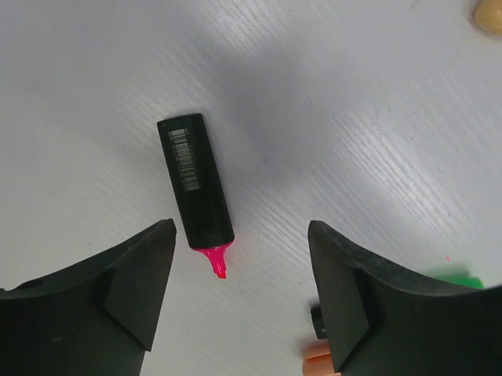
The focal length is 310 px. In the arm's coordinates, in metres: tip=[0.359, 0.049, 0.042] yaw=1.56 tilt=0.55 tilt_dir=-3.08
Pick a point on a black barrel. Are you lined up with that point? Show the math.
Black barrel: at (195, 183)
Going straight down, the gripper lands at: (245, 203)
Gap right in the image ≈ -0.025 m
Gap up in the image ≈ 0.017 m
Image right, in the arm's axes = (cos(yaw), sin(yaw)) = (cos(1.56), sin(1.56)) = (0.011, 1.000)
Image up, in the arm's axes = (-sin(yaw), cos(yaw)) = (-1.000, 0.011)
Move = gap right * image right + gap up * image up = -0.025 * (0.011, 1.000) + 0.017 * (-1.000, 0.011) = (-0.017, -0.025) m
Goal = tip + move = (0.359, 0.049) + (-0.017, -0.025) = (0.342, 0.024) m
Distance to move = sqrt((-0.017)^2 + (-0.025)^2) = 0.030 m
Lined up (within 0.02 m)? 0.030 >= 0.02, so no
